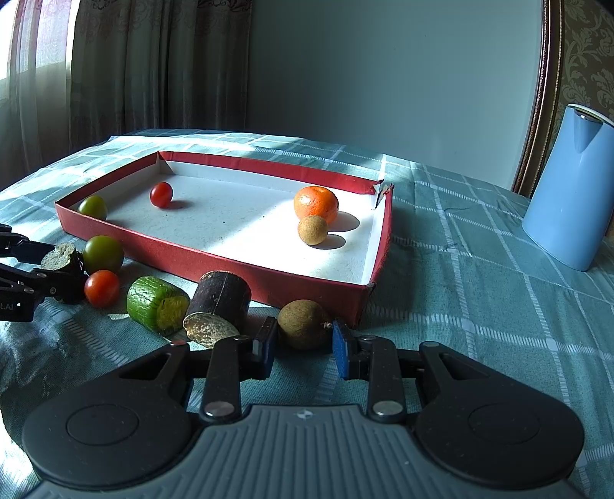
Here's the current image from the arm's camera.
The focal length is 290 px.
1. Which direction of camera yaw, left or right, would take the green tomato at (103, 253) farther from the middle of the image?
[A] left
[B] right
B
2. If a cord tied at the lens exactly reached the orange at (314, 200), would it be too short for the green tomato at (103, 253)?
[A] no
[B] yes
A
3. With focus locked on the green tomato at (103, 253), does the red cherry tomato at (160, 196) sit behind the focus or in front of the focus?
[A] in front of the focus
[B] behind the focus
B
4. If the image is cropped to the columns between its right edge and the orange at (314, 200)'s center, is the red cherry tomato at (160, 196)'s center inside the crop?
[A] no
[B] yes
A
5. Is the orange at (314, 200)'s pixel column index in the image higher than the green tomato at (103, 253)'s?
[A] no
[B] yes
B
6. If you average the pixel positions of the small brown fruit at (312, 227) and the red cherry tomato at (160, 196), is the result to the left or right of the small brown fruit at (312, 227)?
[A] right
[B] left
B
